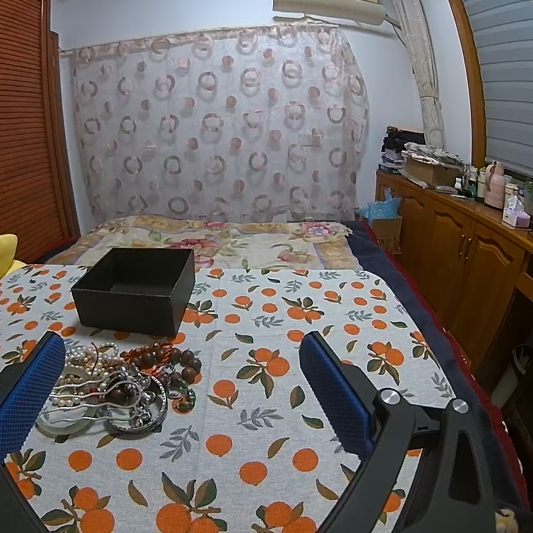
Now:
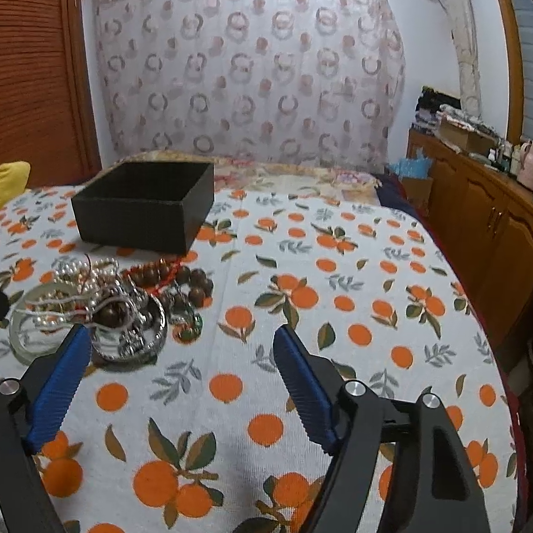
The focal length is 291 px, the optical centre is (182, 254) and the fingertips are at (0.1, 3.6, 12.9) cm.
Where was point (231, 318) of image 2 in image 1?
[218, 390]
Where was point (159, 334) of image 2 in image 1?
[162, 408]
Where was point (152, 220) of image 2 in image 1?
[144, 310]
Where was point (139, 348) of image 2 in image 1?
[147, 420]
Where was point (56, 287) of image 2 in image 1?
[68, 371]
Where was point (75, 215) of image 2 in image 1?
[75, 301]
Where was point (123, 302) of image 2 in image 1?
[129, 384]
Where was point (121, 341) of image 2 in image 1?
[132, 415]
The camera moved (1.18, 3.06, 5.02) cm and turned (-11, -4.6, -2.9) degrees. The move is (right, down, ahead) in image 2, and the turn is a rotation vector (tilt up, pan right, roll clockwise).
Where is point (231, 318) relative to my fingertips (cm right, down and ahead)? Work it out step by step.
Match in image 1: (218, 390)
Lens distortion: too large to triangulate
Depth by eye ≈ 21.6 cm
Right of the camera ≈ 3.8 cm
Down from the camera ≈ 4.9 cm
From the fingertips = (right, down, depth) − fingertips = (3.8, 4.9, 21.6) − (0.1, 3.6, 12.9) = (3.7, 1.3, 8.7) cm
If I closed now, would that point be between the fingertips? no
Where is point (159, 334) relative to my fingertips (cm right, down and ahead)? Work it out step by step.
Match in image 1: (162, 408)
Lens distortion: too large to triangulate
Depth by eye ≈ 19.2 cm
Right of the camera = (x − centre x) × depth ÷ focal length = (159 − 182) × 19.2 ÷ 291 = -1.5 cm
Down from the camera = (y − centre y) × depth ÷ focal length = (334 − 254) × 19.2 ÷ 291 = 5.3 cm
From the fingertips = (right, down, depth) − fingertips = (-1.5, 5.3, 19.2) − (0.1, 3.6, 12.9) = (-1.6, 1.7, 6.3) cm
If I closed now, would that point be between the fingertips? no
